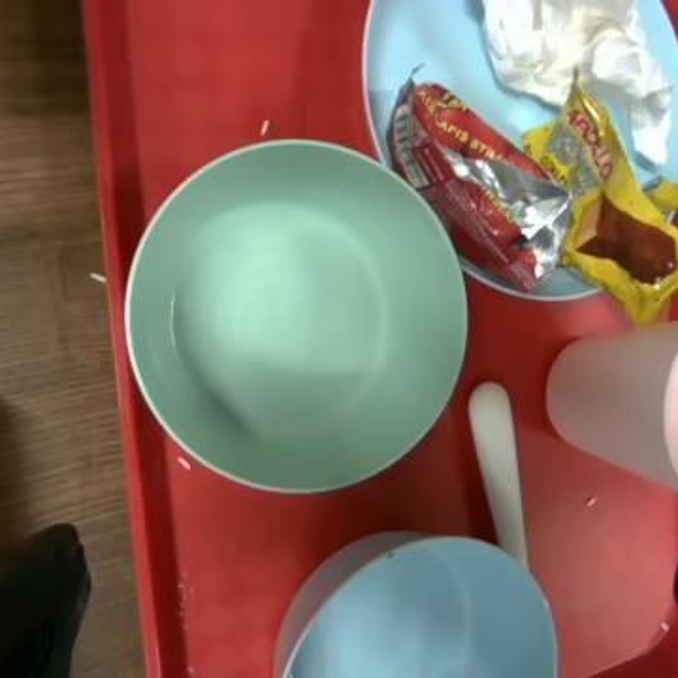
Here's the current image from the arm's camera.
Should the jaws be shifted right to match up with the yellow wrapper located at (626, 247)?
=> yes
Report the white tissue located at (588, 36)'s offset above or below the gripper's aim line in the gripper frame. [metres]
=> The gripper should go 0.075m up.
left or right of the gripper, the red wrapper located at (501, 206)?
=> Right, that's it.
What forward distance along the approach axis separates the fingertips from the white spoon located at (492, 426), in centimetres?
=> 16.6cm.
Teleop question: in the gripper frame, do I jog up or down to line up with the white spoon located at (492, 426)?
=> Go down.
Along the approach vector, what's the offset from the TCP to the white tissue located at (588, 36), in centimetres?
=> Around 22.4cm to go.
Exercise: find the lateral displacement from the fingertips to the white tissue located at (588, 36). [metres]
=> Estimate: 0.087m to the right.
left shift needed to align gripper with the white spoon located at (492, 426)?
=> no
